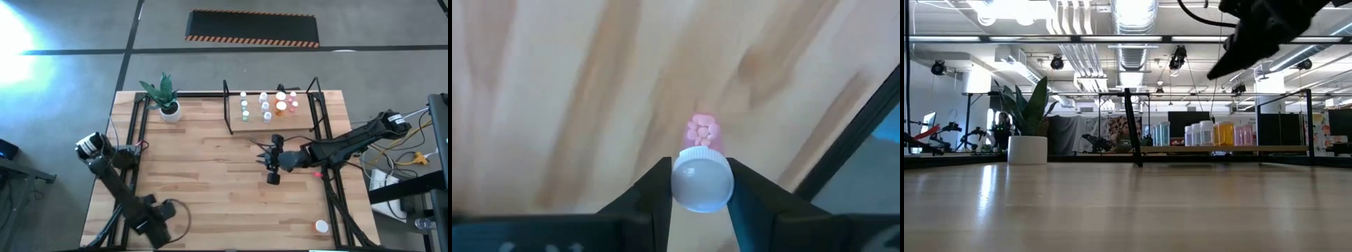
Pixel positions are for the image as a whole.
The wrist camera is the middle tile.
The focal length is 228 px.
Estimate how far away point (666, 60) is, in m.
0.146
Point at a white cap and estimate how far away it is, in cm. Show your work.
Location: (702, 183)
Edges: (702, 146), (702, 212)
Span in the image = 212 - 146 = 66 px
Real span ≈ 2.7 cm
Depth = focal length × real span / span in the image = 228 × 2.7 / 66 = 9.3 cm
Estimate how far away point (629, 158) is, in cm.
17.2
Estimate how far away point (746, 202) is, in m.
0.078
